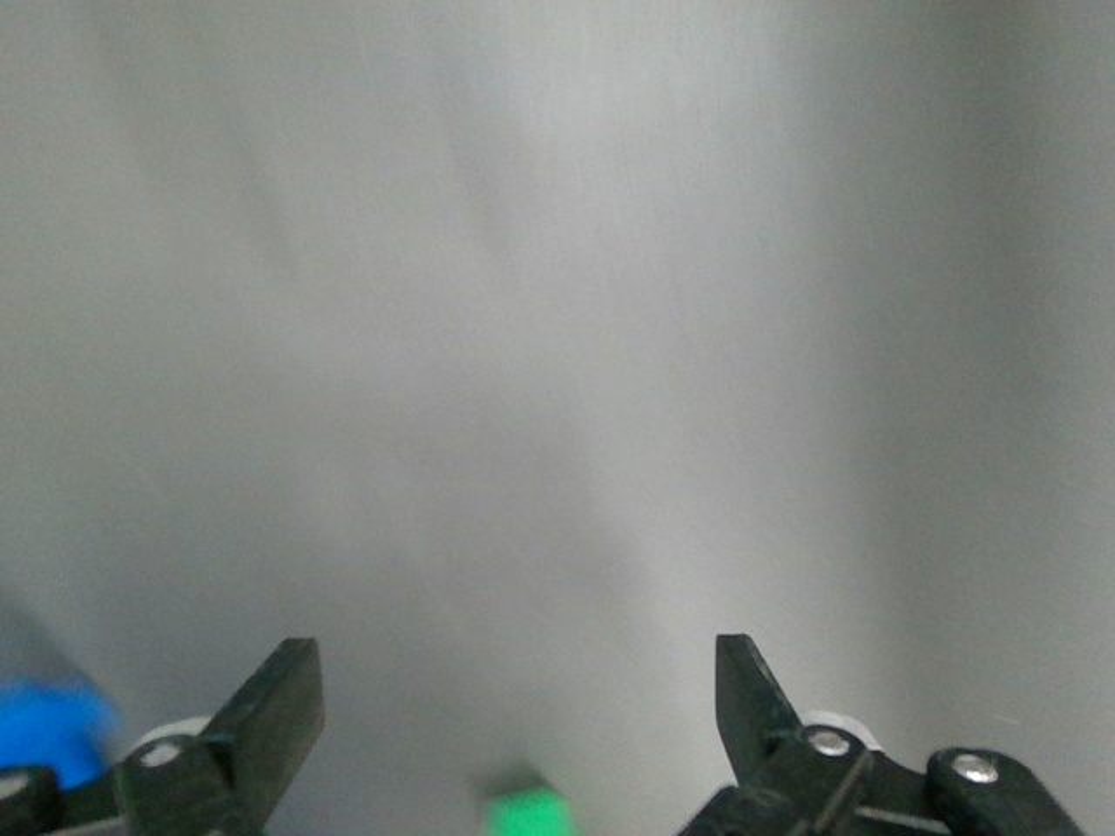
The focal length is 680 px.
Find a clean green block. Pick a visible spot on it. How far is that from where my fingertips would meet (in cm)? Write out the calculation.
Where the fingertips would meet: at (520, 680), depth ≈ 16.4 cm
Clean green block: at (535, 810), depth ≈ 36.7 cm
Forward = object depth − fingertip depth = 36.7 − 16.4 = 20.3 cm
Right of the fingertips ≈ -0.5 cm
Down from the fingertips ≈ 14.9 cm
Straight-line distance = √(forward² + right² + down²) = √(20.3² + (-0.5)² + 14.9²) = 25.2 cm
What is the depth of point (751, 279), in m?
0.310
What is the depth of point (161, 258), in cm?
31.4
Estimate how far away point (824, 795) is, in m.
0.092
